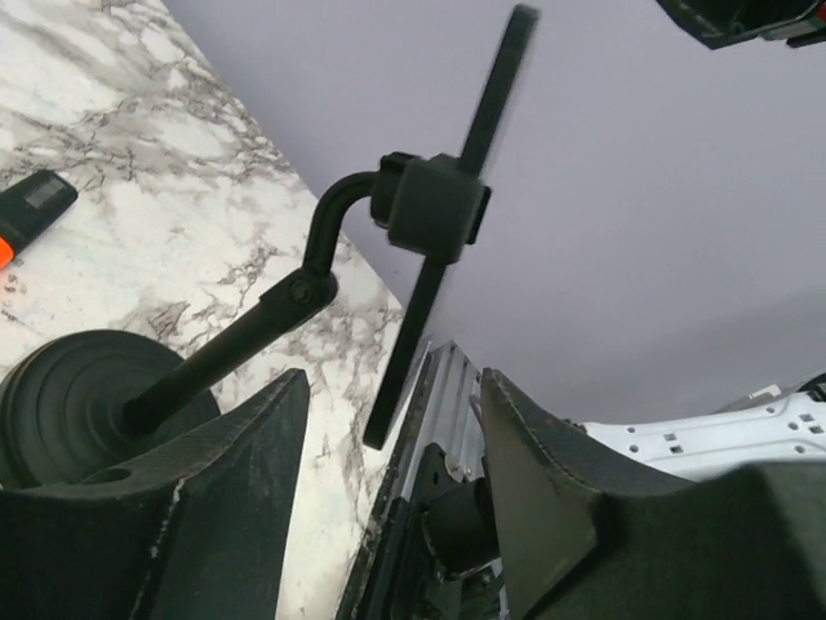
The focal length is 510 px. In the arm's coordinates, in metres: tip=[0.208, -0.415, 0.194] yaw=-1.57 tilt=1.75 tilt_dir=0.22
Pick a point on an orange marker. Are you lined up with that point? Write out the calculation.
Orange marker: pixel (32, 203)
Where the gripper would land if lowered vertically: (76, 587)
Gap right in the image ≈ -0.130 m
Gap up in the image ≈ 0.150 m
Image right, in the arm's axes = (cos(yaw), sin(yaw)) = (cos(-1.57), sin(-1.57)) = (0.001, -1.000)
Image up, in the arm's axes = (-sin(yaw), cos(yaw)) = (1.000, 0.001)
Move = gap right · image right + gap up · image up = -0.130 · (0.001, -1.000) + 0.150 · (1.000, 0.001) = (0.150, 0.130) m
New position = tip + move = (0.208, -0.415) + (0.150, 0.130) = (0.358, -0.285) m
Length of the move = √(0.150² + 0.130²) = 0.198 m
Lined up (within 0.02 m)? 0.198 ≥ 0.02, so no
